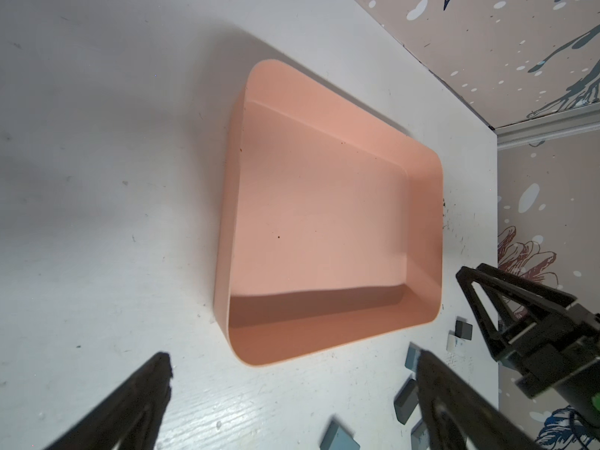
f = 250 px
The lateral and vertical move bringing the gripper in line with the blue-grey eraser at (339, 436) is 1.8 in to the right and 7.4 in down.
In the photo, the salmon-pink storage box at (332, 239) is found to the right of the gripper.
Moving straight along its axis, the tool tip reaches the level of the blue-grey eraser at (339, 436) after 2.5 in.
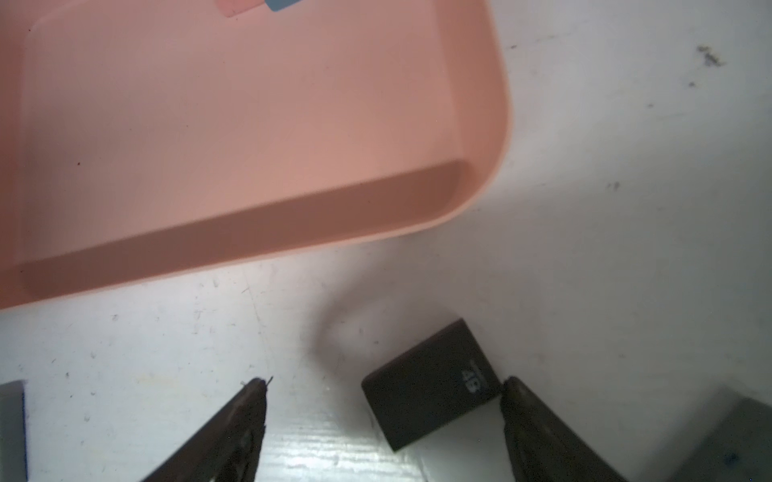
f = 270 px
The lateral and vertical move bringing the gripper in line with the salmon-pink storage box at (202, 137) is 3.6 in to the left and 2.7 in up.
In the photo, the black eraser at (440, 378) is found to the right of the gripper.
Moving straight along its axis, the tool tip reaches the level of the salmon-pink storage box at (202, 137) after 3.0 in.
